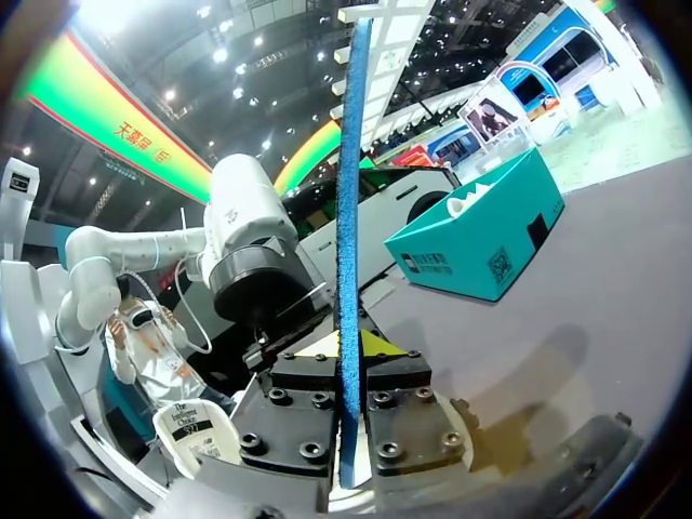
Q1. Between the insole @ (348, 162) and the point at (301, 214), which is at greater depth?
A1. The point at (301, 214)

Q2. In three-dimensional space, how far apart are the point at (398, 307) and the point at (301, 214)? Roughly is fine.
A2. 2.38 metres

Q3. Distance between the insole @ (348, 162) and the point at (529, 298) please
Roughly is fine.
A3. 0.29 metres

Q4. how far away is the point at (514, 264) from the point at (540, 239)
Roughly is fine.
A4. 0.09 metres

